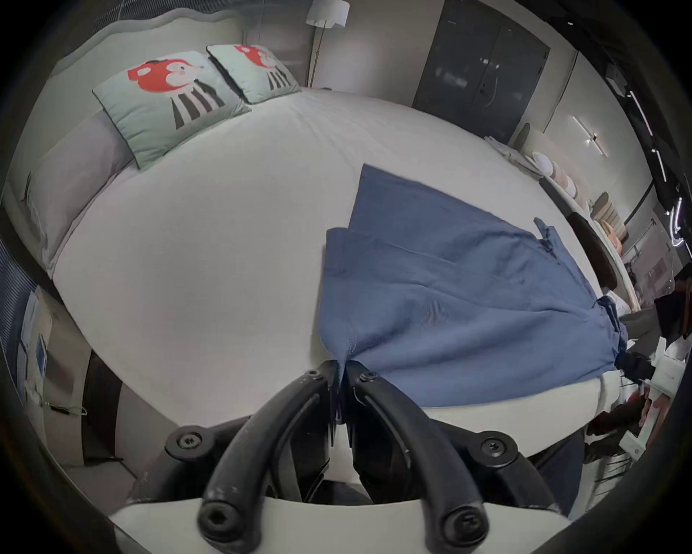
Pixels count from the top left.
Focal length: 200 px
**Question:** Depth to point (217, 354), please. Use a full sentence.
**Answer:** Judging by eye, point (217, 354) is 14 cm from the camera.

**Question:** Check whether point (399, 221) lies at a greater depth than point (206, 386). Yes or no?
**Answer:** yes

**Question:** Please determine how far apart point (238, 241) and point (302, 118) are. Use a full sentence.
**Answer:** distance from point (238, 241) to point (302, 118) is roughly 47 cm

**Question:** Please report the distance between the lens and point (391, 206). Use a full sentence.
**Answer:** The distance between the lens and point (391, 206) is 27 cm.

